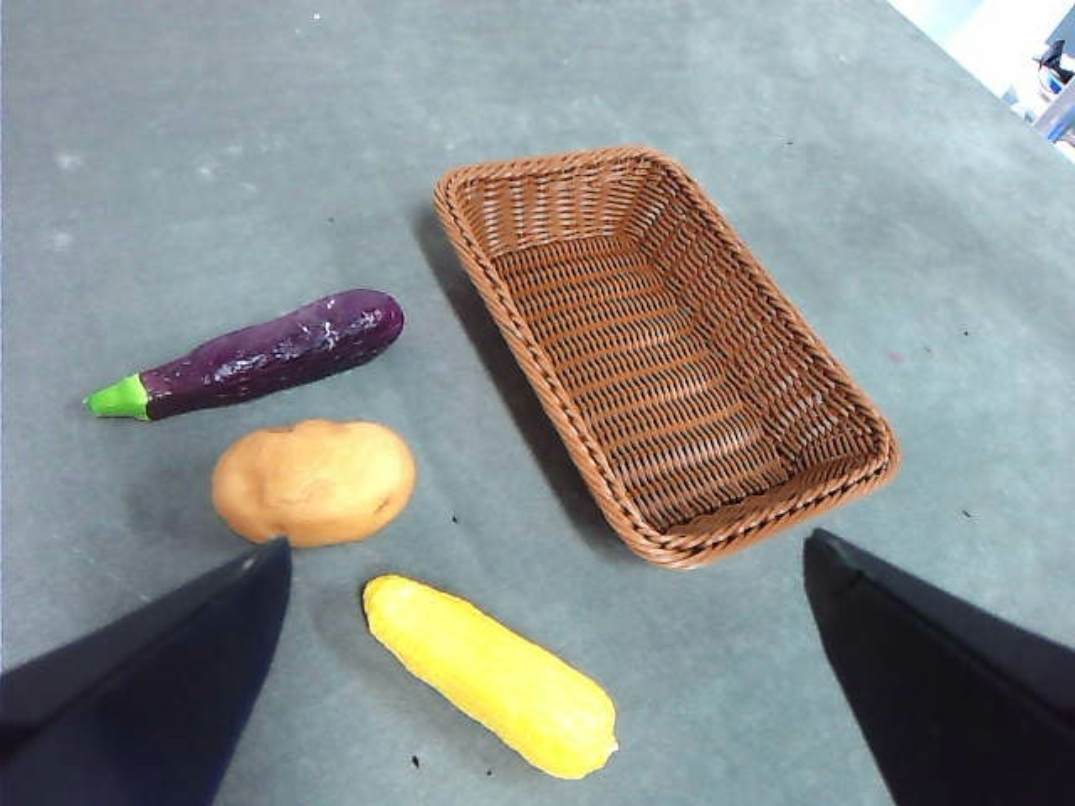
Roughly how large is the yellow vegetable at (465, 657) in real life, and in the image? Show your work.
True size ≈ 13.3 cm
Endpoints: (364, 590), (609, 753)
Size in the image = √((609 - 364)² + (753 - 590)²) = 294 px
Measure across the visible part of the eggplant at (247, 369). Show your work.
True size ≈ 3.7 cm
Endpoints: (234, 332), (257, 397)
Size in the image = √((257 - 234)² + (397 - 332)²) = 69 px
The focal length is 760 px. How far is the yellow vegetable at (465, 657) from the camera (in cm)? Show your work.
Depth = focal length · true size / size in the image = 760 · 13.3 / 294 = 34.4 cm
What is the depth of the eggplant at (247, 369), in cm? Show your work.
Depth = focal length · true size / size in the image = 760 · 3.7 / 69 = 40.8 cm
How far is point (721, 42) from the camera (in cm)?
82.3
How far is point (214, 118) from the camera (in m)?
0.557
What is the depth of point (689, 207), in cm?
54.3
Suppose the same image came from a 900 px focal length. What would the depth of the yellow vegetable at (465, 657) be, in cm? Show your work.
Depth = focal length · true size / size in the image = 900 · 13.3 / 294 = 40.7 cm
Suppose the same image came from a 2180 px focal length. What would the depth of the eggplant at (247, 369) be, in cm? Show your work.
Depth = focal length · true size / size in the image = 2180 · 3.7 / 69 = 116.9 cm
